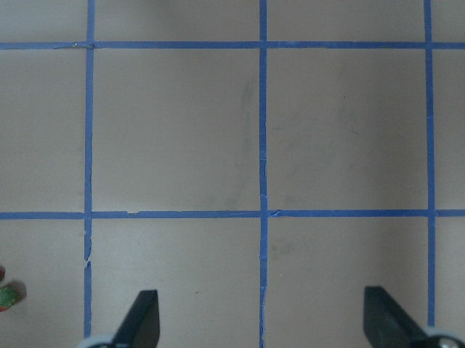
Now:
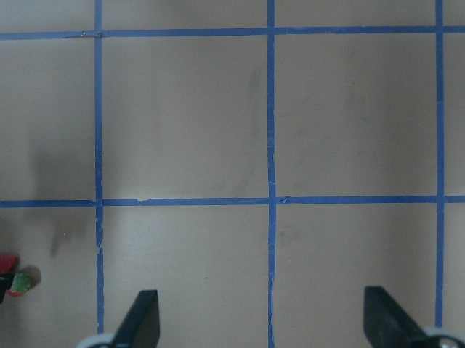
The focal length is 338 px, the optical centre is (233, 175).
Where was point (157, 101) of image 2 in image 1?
[148, 113]
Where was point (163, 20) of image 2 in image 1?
[156, 32]
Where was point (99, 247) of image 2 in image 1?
[87, 261]
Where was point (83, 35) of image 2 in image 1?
[74, 45]
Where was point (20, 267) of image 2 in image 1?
[5, 282]
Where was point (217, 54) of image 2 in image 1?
[209, 66]
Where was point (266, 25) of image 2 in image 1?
[258, 39]
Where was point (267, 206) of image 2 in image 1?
[258, 219]
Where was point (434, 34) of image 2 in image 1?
[423, 50]
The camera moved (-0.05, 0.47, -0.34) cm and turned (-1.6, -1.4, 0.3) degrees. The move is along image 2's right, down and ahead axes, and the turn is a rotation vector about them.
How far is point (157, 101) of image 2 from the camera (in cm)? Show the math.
Match in image 1: (148, 113)
Lens distortion: small
With the camera's turn undone = (148, 113) rotated by (1.6, 1.4, -0.3) degrees = (156, 104)
Parallax in y = 104 − 101 = 3 px, too small to triangulate
Estimated depth ≈ 47.2 cm
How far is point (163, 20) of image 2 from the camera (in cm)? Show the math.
Match in image 1: (156, 32)
Lens distortion: small
With the camera's turn undone = (156, 32) rotated by (1.6, 1.4, -0.3) degrees = (163, 22)
Parallax in y = 22 − 20 = 2 px, too small to triangulate
Estimated depth ≈ 46.9 cm
